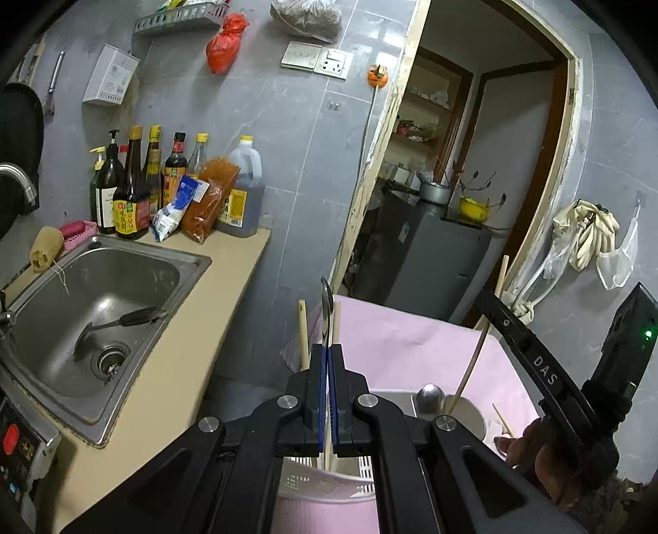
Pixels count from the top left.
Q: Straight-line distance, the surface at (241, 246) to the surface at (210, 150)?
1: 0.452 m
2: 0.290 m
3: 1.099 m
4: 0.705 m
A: 2
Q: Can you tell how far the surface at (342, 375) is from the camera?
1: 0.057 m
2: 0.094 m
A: 2
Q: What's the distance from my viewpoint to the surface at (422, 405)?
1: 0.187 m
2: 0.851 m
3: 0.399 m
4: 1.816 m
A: 1
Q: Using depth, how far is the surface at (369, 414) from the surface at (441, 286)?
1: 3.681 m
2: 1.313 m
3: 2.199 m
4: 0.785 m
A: 2
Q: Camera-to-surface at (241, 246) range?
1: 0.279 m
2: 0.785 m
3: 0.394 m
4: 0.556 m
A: 4
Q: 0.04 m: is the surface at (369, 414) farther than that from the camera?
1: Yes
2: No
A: 1
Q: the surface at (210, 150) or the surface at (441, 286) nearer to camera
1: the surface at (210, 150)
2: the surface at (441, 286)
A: 1
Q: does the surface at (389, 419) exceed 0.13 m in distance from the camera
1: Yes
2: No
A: 2
